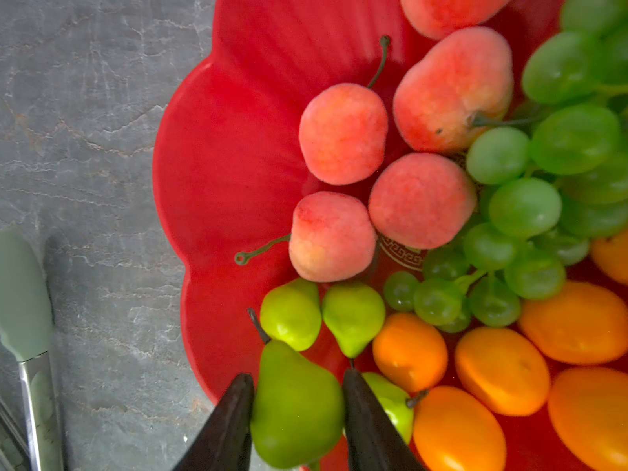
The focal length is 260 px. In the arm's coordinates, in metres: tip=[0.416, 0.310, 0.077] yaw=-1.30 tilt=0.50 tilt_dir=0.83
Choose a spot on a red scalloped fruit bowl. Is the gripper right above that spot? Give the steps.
Red scalloped fruit bowl: at (233, 179)
Going straight down, the gripper lands at: (300, 385)
Gap right in the image ~ -0.044 m
Gap up in the image ~ 0.076 m
Image right, in the arm's axes = (cos(yaw), sin(yaw)) = (cos(-1.30), sin(-1.30)) = (0.267, -0.964)
Image up, in the arm's axes = (-sin(yaw), cos(yaw)) = (0.964, 0.267)
Move = gap right * image right + gap up * image up = -0.044 * (0.267, -0.964) + 0.076 * (0.964, 0.267) = (0.062, 0.063) m
New position = tip + move = (0.416, 0.310) + (0.062, 0.063) = (0.478, 0.373) m
Length of the move = sqrt(0.062**2 + 0.063**2) = 0.088 m
Lined up (within 0.02 m)? 0.088 >= 0.02, so no
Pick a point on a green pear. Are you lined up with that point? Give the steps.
Green pear: at (298, 403)
Going straight down, the gripper lands at: (300, 385)
Gap right in the image ~ 0.005 m
Gap up in the image ~ 0.006 m (measured in the arm's xy plane; from this camera angle, the point appears below the landing spot)
Image right, in the arm's axes = (cos(yaw), sin(yaw)) = (cos(-1.30), sin(-1.30)) = (0.267, -0.964)
Image up, in the arm's axes = (-sin(yaw), cos(yaw)) = (0.964, 0.267)
Move = gap right * image right + gap up * image up = 0.005 * (0.267, -0.964) + 0.006 * (0.964, 0.267) = (0.007, -0.003) m
New position = tip + move = (0.416, 0.310) + (0.007, -0.003) = (0.423, 0.307) m
Length of the move = sqrt(0.007**2 + (-0.003)**2) = 0.008 m
Lined up (within 0.02 m)? 0.008 < 0.02, so yes
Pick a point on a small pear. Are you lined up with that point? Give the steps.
Small pear: at (291, 306)
Going straight down, the gripper lands at: (300, 385)
Gap right in the image ~ -0.013 m
Gap up in the image ~ 0.018 m
Image right, in the arm's axes = (cos(yaw), sin(yaw)) = (cos(-1.30), sin(-1.30)) = (0.267, -0.964)
Image up, in the arm's axes = (-sin(yaw), cos(yaw)) = (0.964, 0.267)
Move = gap right * image right + gap up * image up = -0.013 * (0.267, -0.964) + 0.018 * (0.964, 0.267) = (0.014, 0.017) m
New position = tip + move = (0.416, 0.310) + (0.014, 0.017) = (0.430, 0.327) m
Length of the move = sqrt(0.014**2 + 0.017**2) = 0.022 m
Lined up (within 0.02 m)? 0.022 >= 0.02, so no
